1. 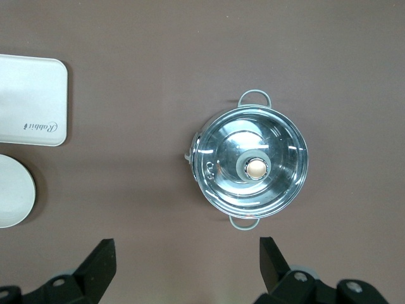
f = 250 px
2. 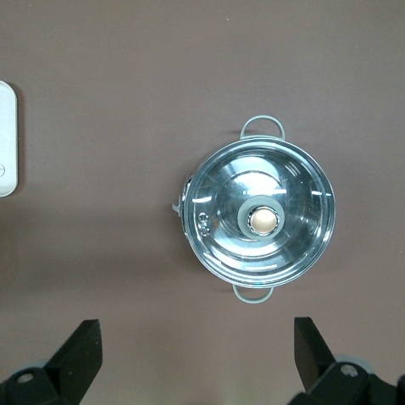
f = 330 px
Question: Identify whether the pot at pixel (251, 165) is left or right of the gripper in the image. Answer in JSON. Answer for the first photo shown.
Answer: {"estimate": "right"}

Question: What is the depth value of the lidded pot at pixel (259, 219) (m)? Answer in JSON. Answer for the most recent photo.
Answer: {"estimate_m": 0.468}

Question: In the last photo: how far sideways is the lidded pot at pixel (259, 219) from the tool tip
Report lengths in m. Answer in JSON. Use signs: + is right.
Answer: {"right_m": 0.069}

